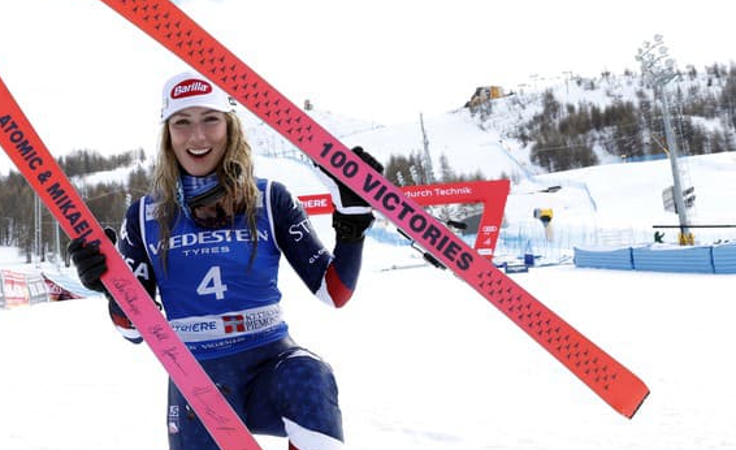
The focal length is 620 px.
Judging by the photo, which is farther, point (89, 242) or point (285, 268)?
point (285, 268)

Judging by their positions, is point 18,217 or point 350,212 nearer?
point 350,212

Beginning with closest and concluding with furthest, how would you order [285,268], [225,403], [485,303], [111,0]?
1. [225,403]
2. [111,0]
3. [485,303]
4. [285,268]

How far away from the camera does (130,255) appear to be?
2.34m

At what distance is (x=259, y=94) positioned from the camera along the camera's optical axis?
2.58 metres

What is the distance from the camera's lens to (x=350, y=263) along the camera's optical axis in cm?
224

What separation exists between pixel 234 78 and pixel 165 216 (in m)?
0.67

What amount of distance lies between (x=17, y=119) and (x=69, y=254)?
573 mm

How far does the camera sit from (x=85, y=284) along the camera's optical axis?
6.91 feet

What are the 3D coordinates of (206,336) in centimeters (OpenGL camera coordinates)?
(-59, -40, -218)

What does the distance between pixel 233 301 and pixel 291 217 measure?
0.39 m

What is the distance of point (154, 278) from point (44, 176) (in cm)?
55

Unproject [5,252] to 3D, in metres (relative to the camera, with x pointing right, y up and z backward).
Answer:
(-40.82, -3.08, -66.11)

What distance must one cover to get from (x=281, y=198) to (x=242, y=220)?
188 mm

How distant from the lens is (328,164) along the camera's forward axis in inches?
92.9

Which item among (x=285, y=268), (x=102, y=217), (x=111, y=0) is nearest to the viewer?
(x=111, y=0)

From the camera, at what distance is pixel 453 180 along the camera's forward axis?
234ft

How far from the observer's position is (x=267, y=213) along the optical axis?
232 cm

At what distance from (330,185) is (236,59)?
75cm

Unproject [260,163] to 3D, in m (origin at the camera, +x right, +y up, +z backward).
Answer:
(-10.40, 5.94, -58.98)

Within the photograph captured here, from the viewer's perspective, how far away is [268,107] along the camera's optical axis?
256cm

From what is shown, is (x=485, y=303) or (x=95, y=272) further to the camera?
(x=485, y=303)

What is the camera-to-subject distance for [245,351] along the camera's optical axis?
2167mm
